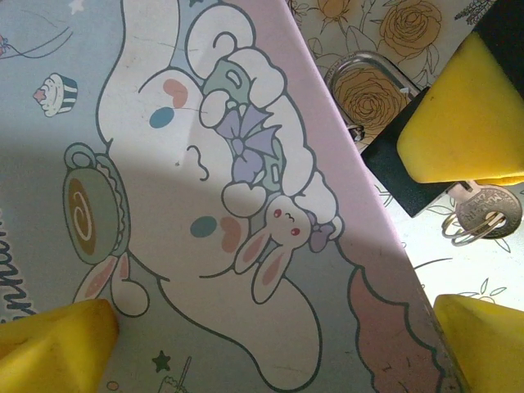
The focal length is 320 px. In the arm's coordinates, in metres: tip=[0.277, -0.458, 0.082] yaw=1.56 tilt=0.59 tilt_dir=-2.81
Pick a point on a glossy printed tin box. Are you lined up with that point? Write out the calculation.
Glossy printed tin box: at (186, 184)
Going straight down, the gripper lands at: (270, 313)
Offset right in the image ≈ -0.019 m
Offset up in the image ≈ 0.037 m
Image right, in the arm's axes = (cos(yaw), sin(yaw)) = (cos(1.56), sin(1.56)) = (0.011, 1.000)
Image up, in the arm's axes = (-sin(yaw), cos(yaw)) = (-1.000, 0.011)
Move = offset right * image right + offset up * image up = -0.019 * (0.011, 1.000) + 0.037 * (-1.000, 0.011) = (-0.037, -0.019) m
Goal = tip + move = (0.277, -0.458) + (-0.037, -0.019) = (0.240, -0.477) m
Distance to move = sqrt((-0.037)^2 + (-0.019)^2) = 0.042 m
Lined up (within 0.02 m)? 0.042 >= 0.02, so no
